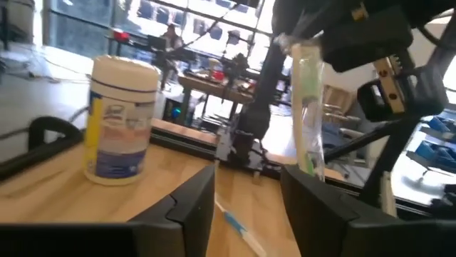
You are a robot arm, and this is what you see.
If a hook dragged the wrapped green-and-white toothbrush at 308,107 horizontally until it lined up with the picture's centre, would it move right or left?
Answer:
Left
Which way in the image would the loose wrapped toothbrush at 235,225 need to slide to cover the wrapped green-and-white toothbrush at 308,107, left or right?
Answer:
Right
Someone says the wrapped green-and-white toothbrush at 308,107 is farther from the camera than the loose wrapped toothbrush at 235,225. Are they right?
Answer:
No
